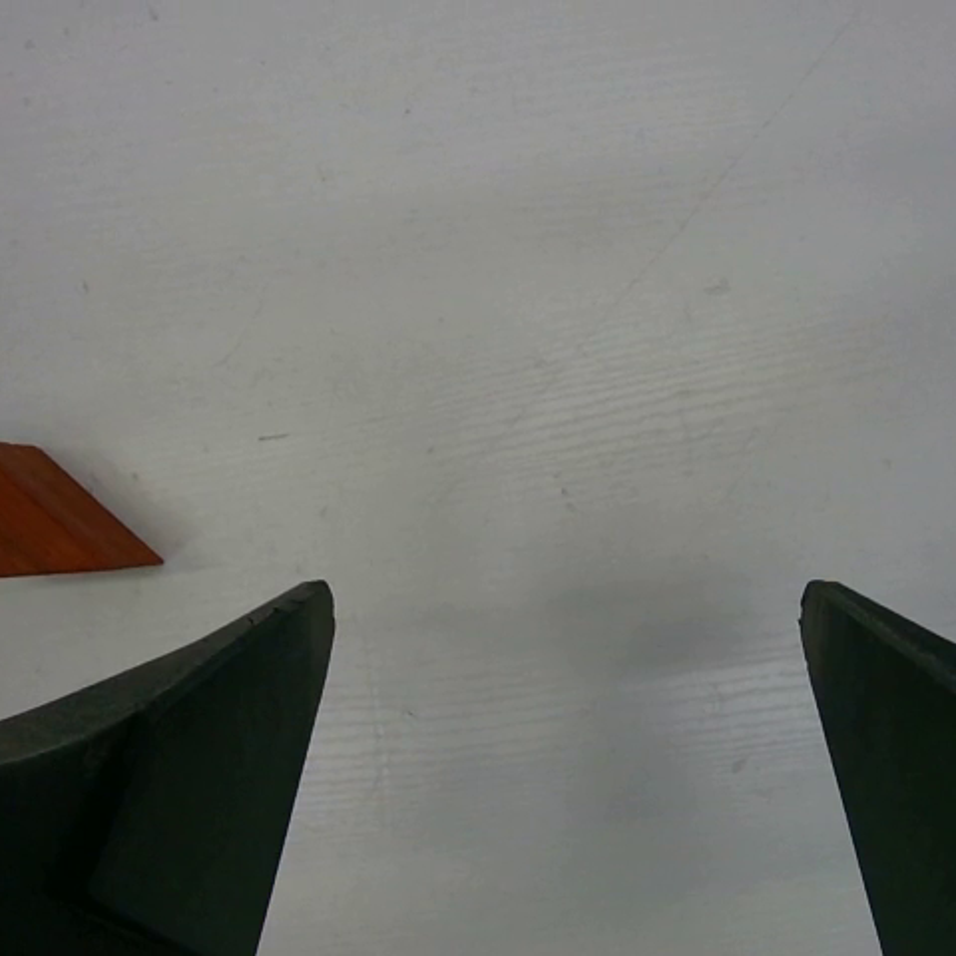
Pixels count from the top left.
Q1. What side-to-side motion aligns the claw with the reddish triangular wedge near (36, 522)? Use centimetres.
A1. 15.6 cm to the left

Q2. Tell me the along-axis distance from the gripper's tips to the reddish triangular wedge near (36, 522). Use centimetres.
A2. roughly 5.5 cm

